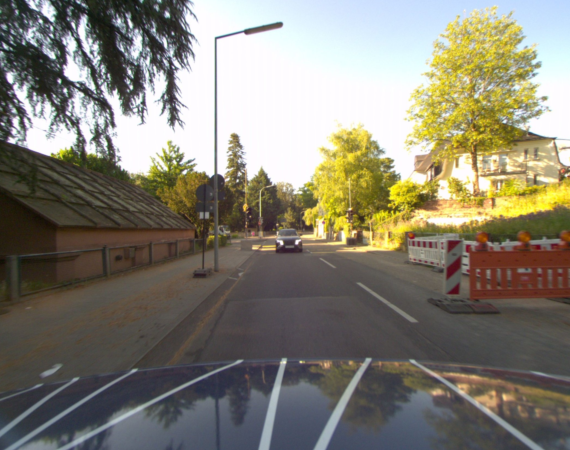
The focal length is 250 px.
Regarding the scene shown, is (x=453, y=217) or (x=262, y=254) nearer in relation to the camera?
(x=262, y=254)

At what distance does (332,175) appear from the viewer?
1222 inches

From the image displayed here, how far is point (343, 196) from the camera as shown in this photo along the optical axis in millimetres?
28893

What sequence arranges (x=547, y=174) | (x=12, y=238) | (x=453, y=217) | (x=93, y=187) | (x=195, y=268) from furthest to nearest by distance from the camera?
(x=547, y=174)
(x=453, y=217)
(x=93, y=187)
(x=195, y=268)
(x=12, y=238)

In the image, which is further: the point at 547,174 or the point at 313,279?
the point at 547,174

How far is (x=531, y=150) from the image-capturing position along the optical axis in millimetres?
27573

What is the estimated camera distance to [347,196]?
29.2 meters

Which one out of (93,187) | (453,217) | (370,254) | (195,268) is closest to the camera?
(195,268)

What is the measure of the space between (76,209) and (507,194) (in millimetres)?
32359

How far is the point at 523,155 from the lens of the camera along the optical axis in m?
27.8

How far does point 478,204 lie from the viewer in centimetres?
2383

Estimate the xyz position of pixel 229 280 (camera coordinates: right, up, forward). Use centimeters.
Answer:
(-182, -184, 809)

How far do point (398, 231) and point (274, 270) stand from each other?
11644mm

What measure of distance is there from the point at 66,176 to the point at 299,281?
11428 millimetres

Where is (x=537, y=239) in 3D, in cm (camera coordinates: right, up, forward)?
(820, -49, 807)

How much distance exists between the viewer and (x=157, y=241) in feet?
43.0

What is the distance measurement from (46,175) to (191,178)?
11182 mm

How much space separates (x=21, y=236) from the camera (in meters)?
6.77

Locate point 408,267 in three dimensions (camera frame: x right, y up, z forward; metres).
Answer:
(5.19, -1.80, 10.41)

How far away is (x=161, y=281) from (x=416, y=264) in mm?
9448

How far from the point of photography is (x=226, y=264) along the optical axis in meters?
11.8

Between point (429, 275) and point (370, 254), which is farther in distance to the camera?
point (370, 254)

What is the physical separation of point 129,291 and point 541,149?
39348 millimetres
